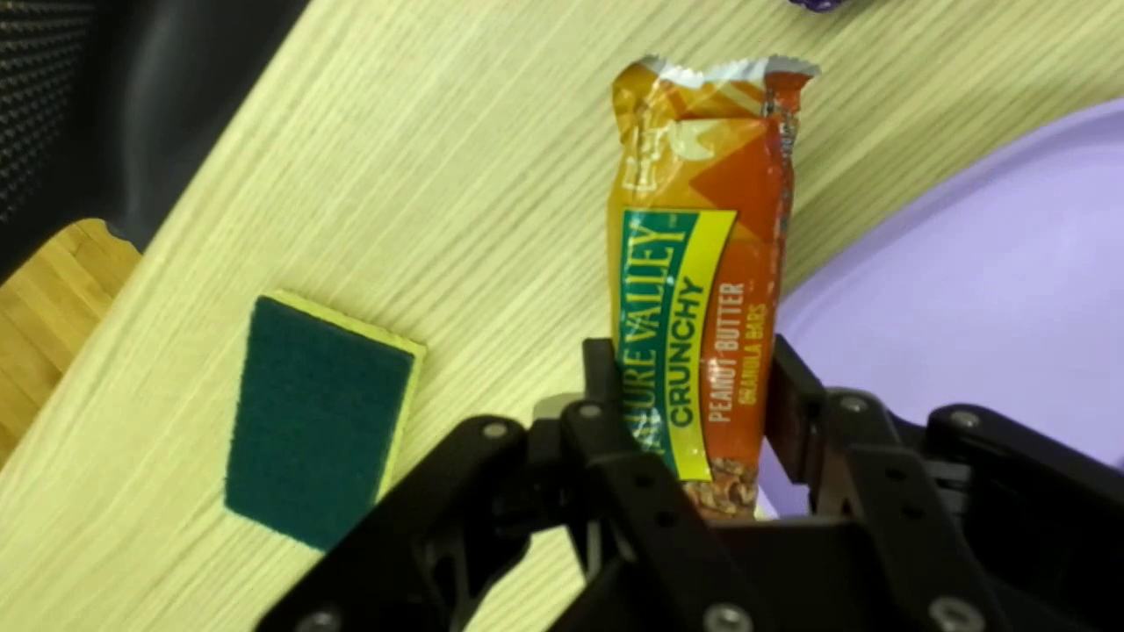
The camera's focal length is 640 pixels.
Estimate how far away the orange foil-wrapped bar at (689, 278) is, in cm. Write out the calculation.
Physical span ≈ 3.8 cm
Opposite edges: (610, 268), (778, 291)
Span in pixels = √((778 - 610)² + (291 - 268)²) = 170 px
Distance from the camera = focal length · physical span / span in pixels = 640 · 3.8 / 170 = 14.3 cm
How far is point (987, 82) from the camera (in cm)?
19.8
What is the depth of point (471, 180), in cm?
24.1
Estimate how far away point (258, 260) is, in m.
0.270
